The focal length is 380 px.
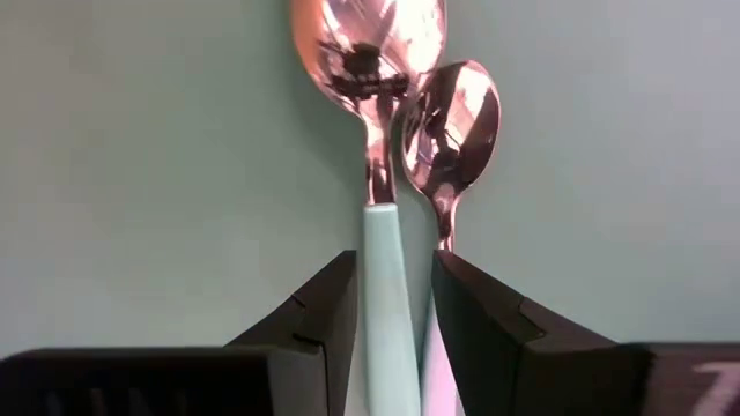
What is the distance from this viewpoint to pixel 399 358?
0.158 m

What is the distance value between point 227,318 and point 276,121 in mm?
82

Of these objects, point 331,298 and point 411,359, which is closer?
point 331,298

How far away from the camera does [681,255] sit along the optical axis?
0.182m

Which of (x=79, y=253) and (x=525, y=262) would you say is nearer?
(x=79, y=253)

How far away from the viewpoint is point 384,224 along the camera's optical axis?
0.454 feet

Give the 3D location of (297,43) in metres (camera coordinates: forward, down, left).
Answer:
(0.111, -0.049, 0.021)

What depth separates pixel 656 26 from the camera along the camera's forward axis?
13.6 centimetres

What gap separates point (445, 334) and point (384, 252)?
0.052m

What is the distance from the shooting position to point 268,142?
128mm

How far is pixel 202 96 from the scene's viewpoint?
12.0 centimetres

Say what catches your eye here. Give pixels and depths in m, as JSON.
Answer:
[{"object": "teal-handled spoon", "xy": [382, 232], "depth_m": 0.139}]

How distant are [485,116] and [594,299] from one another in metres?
0.118

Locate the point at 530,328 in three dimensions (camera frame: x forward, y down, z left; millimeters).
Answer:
(64, 20, -27)

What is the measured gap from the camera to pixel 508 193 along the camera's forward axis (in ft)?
0.494

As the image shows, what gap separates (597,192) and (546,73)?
0.059 meters

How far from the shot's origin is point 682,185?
0.165 meters
